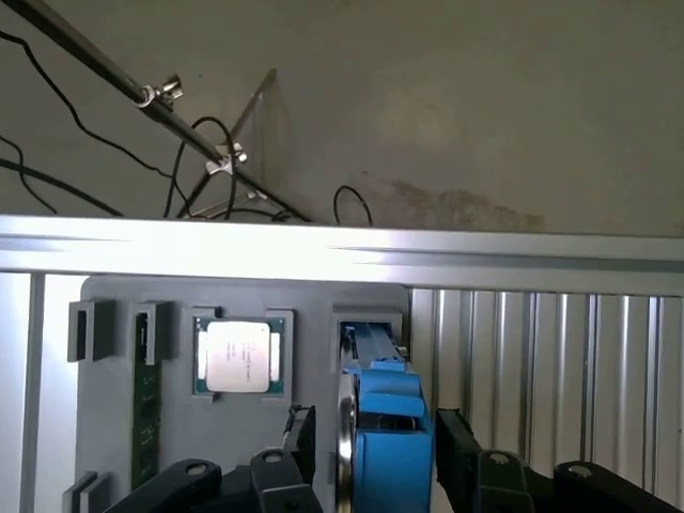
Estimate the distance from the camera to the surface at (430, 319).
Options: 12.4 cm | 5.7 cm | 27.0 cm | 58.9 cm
27.0 cm
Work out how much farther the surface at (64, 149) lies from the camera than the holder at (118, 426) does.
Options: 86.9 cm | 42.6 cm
86.9 cm
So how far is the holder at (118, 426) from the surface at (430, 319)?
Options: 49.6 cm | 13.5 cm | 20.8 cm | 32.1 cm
20.8 cm
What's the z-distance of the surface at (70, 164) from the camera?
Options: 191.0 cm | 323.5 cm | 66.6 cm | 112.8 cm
112.8 cm
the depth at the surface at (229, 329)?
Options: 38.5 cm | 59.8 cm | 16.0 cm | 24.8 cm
24.8 cm
